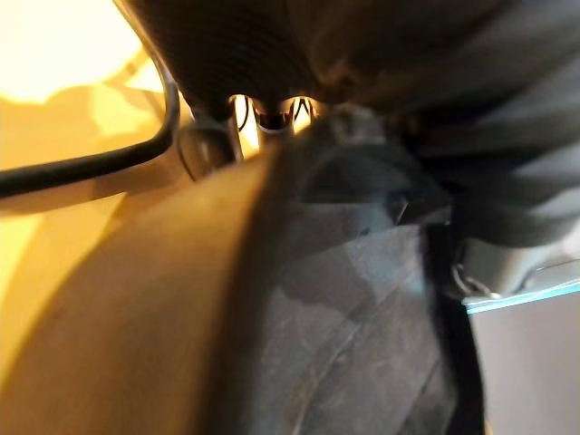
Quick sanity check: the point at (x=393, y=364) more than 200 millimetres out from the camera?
no
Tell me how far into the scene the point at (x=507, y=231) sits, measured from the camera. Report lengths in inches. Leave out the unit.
2.6
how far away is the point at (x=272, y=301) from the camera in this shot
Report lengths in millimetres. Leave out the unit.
64
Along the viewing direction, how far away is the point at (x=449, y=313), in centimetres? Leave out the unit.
10.6
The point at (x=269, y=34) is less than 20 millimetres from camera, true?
no
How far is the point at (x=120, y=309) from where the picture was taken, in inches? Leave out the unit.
2.6
